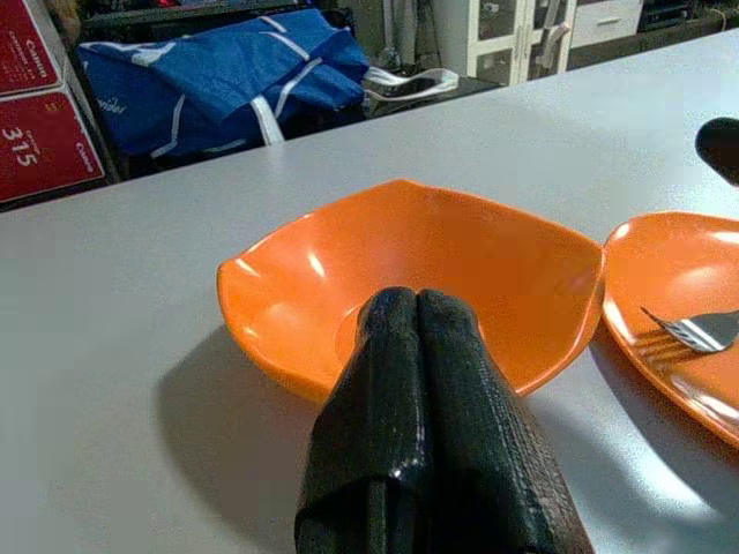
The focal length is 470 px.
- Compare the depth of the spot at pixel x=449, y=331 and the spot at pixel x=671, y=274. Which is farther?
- That's the spot at pixel x=671, y=274.
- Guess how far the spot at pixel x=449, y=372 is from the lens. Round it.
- I'd estimate 0.07 m.
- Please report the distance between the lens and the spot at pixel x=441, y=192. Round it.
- Roughly 0.31 m from the viewpoint.
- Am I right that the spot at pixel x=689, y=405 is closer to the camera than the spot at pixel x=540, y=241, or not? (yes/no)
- Yes.
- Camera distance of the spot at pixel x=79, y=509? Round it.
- Estimated at 0.21 m.
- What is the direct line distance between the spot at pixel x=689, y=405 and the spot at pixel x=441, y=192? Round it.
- Approximately 0.18 m.
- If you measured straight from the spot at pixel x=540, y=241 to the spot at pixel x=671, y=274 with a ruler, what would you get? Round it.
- Around 0.09 m, point to point.
